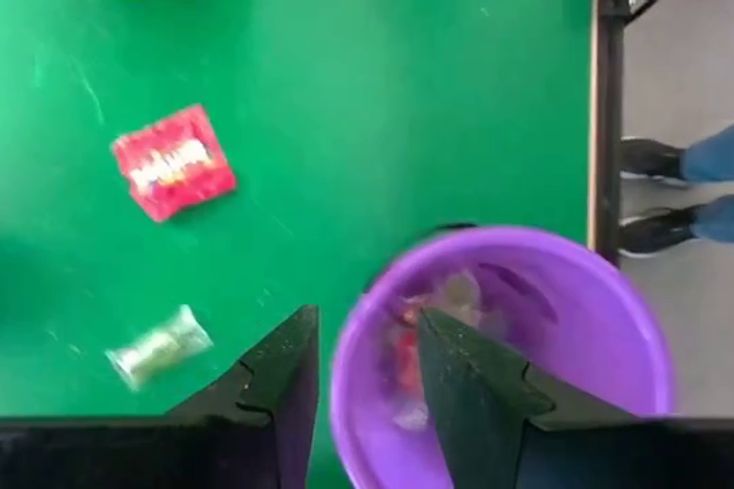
Is the red packet at (177,170) positioned to the left or right of the gripper in this frame?
Left
Guess how far the red packet at (177,170) is from the lens. Use inches. Round it.
Around 13 in
